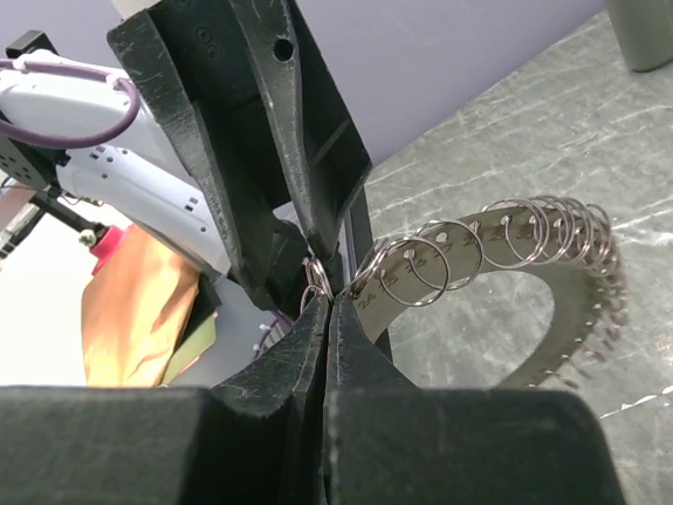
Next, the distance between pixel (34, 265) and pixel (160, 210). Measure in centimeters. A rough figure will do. 221 centimeters.
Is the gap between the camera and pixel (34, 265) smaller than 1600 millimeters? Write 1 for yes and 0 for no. 0
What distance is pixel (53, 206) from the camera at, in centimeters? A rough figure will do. 130 centimeters.
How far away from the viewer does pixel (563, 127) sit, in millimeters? 516 millimeters.
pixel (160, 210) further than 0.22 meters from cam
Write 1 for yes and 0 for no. 1
